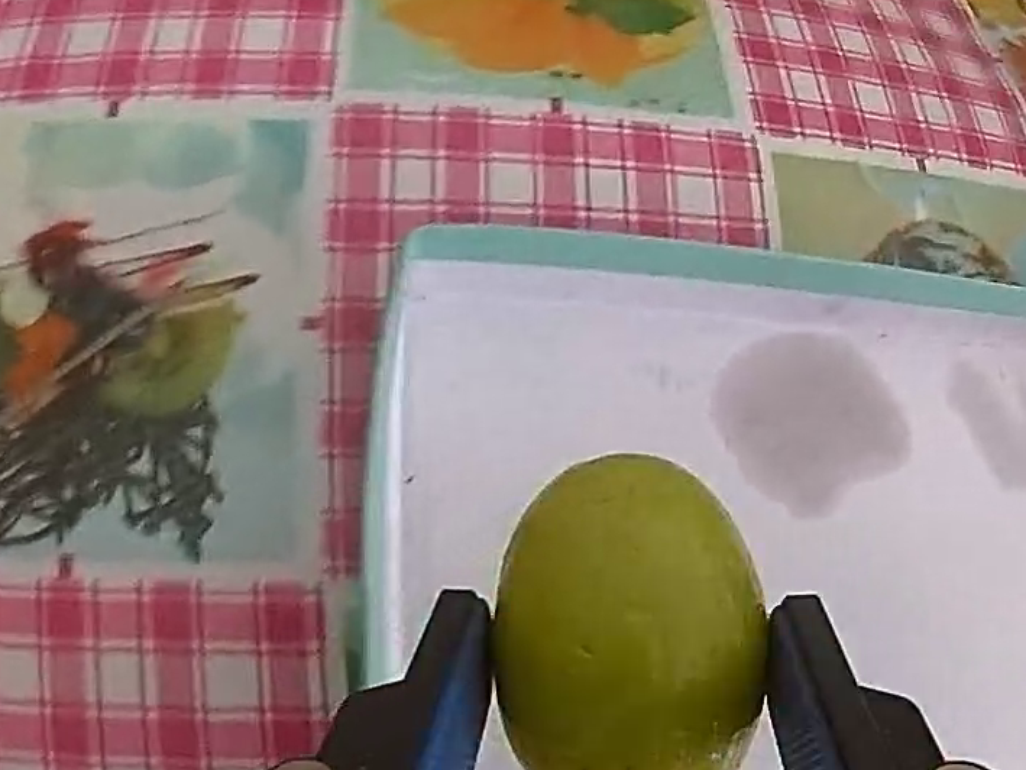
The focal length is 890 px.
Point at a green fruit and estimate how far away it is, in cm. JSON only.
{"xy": [631, 605], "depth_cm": 10.2}
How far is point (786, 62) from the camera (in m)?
0.270
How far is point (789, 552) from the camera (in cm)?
21.8
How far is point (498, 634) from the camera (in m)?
0.110
